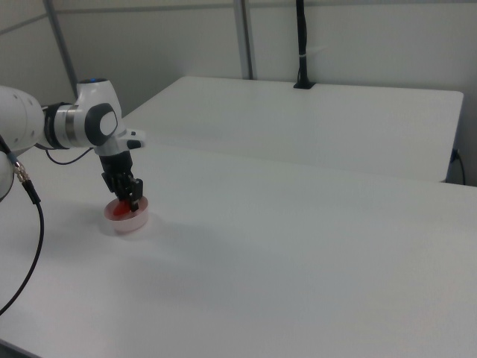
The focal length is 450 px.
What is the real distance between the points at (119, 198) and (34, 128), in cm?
47.1
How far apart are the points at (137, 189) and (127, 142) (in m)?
0.13
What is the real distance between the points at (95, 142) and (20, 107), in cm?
26.3
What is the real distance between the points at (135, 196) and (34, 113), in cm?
43.1
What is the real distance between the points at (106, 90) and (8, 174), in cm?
45.0
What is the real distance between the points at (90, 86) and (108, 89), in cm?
4.2
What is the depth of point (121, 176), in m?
1.16
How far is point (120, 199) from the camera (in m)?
1.22
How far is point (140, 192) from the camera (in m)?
1.17
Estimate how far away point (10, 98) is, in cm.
72.5
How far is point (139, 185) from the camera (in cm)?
115.1
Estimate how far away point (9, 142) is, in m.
0.74
